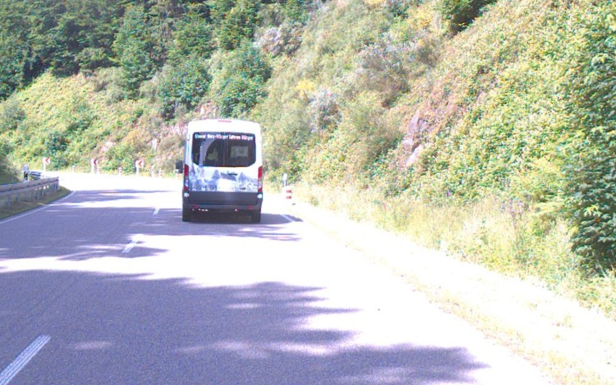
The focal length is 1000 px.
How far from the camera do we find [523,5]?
33.4 meters

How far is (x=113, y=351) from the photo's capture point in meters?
7.97

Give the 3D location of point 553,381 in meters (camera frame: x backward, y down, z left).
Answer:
(-7.14, 1.26, -1.72)

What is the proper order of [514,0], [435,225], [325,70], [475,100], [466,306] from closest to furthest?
1. [466,306]
2. [435,225]
3. [475,100]
4. [514,0]
5. [325,70]

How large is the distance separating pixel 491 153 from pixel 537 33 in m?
6.52

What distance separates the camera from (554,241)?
47.3ft

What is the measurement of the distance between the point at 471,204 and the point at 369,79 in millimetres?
17200

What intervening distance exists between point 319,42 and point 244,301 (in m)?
63.0

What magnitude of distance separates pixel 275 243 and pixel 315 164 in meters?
29.1

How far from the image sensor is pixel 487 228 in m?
17.1

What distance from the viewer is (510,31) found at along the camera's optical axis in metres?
30.6

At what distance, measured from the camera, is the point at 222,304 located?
10.6 m

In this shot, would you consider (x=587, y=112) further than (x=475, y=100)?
No

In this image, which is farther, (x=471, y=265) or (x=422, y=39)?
(x=422, y=39)

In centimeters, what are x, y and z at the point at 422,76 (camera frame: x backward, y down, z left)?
(-3821, -425, -435)

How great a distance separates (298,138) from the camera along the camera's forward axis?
57.3m

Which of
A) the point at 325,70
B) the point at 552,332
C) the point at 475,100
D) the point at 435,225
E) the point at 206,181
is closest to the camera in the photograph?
the point at 552,332

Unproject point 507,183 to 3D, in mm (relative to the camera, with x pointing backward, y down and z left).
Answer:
(-20846, -175, -4109)

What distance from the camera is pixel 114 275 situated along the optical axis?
13.1 metres

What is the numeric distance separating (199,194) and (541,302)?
13625mm

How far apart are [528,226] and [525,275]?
0.71 metres

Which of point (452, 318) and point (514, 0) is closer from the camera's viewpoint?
point (452, 318)

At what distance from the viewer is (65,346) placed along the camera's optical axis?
8.14 metres
